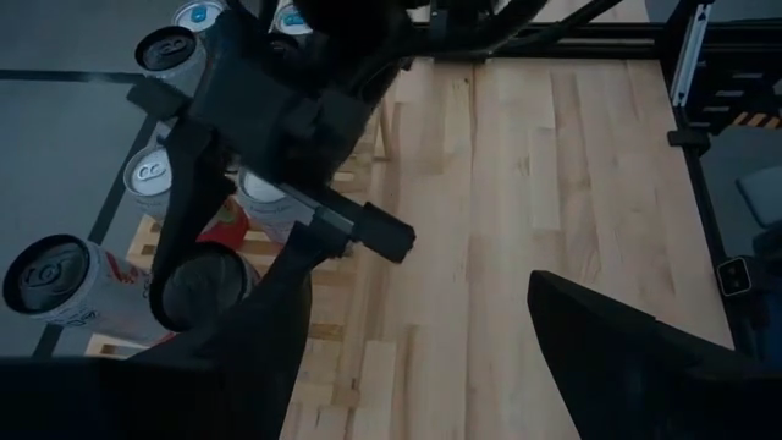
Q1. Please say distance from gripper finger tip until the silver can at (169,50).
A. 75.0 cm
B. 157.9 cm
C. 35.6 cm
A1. C.

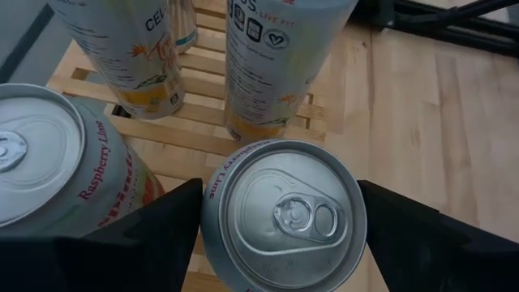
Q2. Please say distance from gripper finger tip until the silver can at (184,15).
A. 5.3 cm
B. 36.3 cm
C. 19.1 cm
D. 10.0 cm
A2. C.

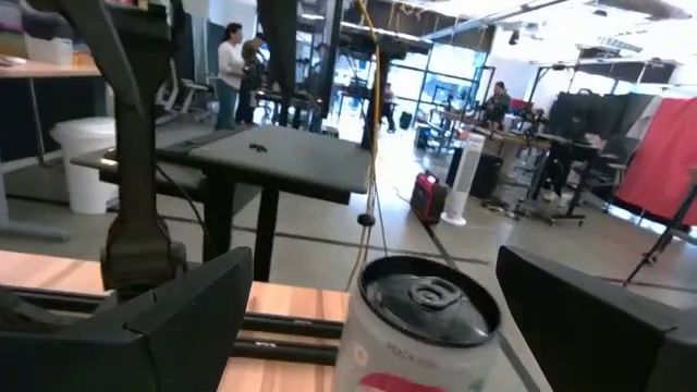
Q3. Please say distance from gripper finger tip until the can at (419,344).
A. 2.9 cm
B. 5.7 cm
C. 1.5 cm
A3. A.

